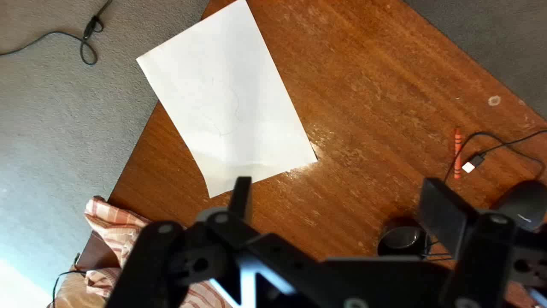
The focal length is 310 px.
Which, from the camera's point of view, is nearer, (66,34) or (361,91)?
(361,91)

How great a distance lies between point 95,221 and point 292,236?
43.2 centimetres

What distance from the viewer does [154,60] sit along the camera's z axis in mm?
522

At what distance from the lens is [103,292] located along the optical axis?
0.771 m

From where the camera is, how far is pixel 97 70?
1.387 m

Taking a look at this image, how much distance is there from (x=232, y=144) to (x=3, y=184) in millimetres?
1982

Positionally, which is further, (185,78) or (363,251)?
(363,251)

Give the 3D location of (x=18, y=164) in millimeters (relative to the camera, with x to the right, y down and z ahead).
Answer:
(-1424, 49, 1735)

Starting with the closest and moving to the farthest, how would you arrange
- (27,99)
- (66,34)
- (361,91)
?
1. (361,91)
2. (66,34)
3. (27,99)

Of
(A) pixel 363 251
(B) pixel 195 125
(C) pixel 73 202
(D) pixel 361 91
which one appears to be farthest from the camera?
(C) pixel 73 202

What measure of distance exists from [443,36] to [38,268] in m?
2.639

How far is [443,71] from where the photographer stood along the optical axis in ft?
1.434

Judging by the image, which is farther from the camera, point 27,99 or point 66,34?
point 27,99

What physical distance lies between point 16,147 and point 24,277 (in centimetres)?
108.5

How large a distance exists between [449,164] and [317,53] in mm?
268

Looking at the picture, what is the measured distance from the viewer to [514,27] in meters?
1.014

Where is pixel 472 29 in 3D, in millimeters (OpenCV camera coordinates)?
(649, -416, 1038)

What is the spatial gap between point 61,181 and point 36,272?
35.27 inches

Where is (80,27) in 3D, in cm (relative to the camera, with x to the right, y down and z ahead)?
(-81.8, -53.5, 131.6)

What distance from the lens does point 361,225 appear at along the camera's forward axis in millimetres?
571

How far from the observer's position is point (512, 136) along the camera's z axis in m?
0.453

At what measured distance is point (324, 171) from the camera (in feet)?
1.775

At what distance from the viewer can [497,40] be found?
1036 mm
